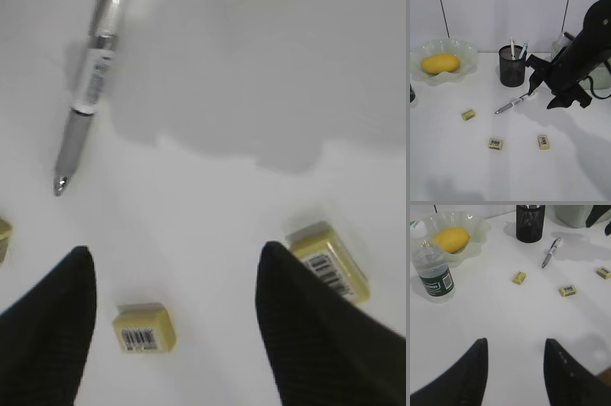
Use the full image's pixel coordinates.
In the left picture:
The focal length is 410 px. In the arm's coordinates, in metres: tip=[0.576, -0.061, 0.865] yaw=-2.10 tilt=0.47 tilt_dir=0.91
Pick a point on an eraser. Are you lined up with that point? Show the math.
Eraser: at (144, 328)
Going straight down, the gripper lands at: (255, 183)
Error right in the image: about -0.052 m
Error up in the image: about -0.089 m
Image right, in the arm's axes = (cos(yaw), sin(yaw)) = (cos(-2.10), sin(-2.10)) = (-0.505, -0.863)
Image up, in the arm's axes = (-sin(yaw), cos(yaw)) = (0.863, -0.505)
Move = error right * image right + error up * image up = -0.052 * (-0.505, -0.863) + (-0.089) * (0.863, -0.505) = (-0.051, 0.090) m
Target = tip + move = (0.576, -0.061) + (-0.051, 0.090) = (0.525, 0.029) m
Distance to move = sqrt((-0.051)^2 + 0.090^2) = 0.103 m
Lined up (within 0.02 m)? 0.103 >= 0.02, so no
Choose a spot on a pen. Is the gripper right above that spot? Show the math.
Pen: at (84, 110)
Going straight down, the gripper lands at: (255, 183)
Error right in the image: about -0.091 m
Error up in the image: about 0.027 m
Image right, in the arm's axes = (cos(yaw), sin(yaw)) = (cos(-2.10), sin(-2.10)) = (-0.505, -0.863)
Image up, in the arm's axes = (-sin(yaw), cos(yaw)) = (0.863, -0.505)
Move = error right * image right + error up * image up = -0.091 * (-0.505, -0.863) + 0.027 * (0.863, -0.505) = (0.069, 0.065) m
Target = tip + move = (0.576, -0.061) + (0.069, 0.065) = (0.645, 0.004) m
Distance to move = sqrt(0.069^2 + 0.065^2) = 0.095 m
Lined up (within 0.02 m)? 0.095 >= 0.02, so no
